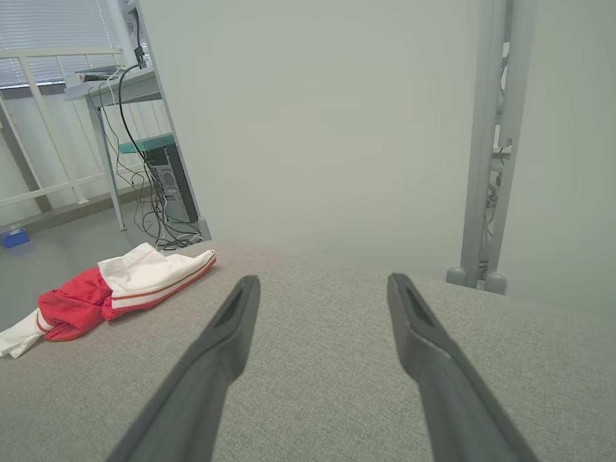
Let me know the depth of the spot at pixel (570, 59). Use m.
=> 0.446 metres
Of the spot at pixel (370, 117) and the spot at pixel (77, 115), which sits deeper in the scene?
=> the spot at pixel (77, 115)
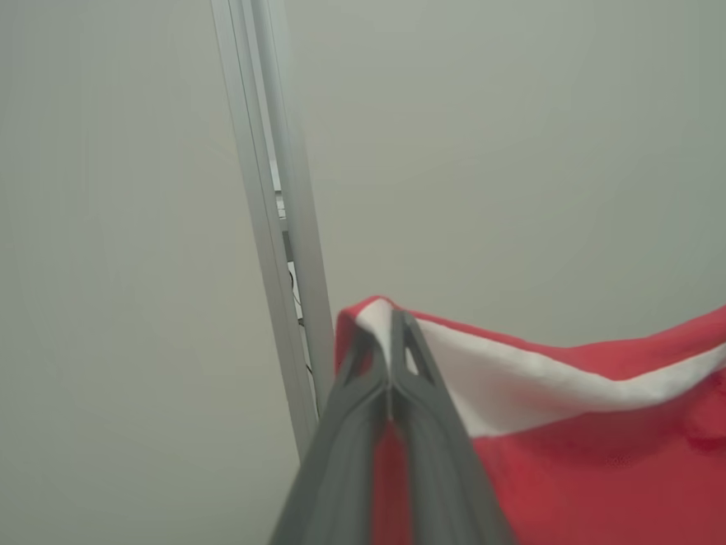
Let me know the depth of the spot at pixel (432, 20). Use m.
=> 0.462 metres
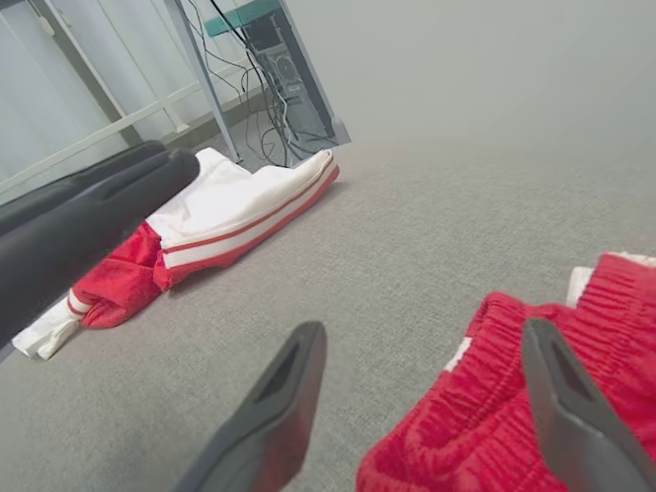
Let me know the depth of the spot at pixel (110, 427). Use m.
=> 0.285 metres
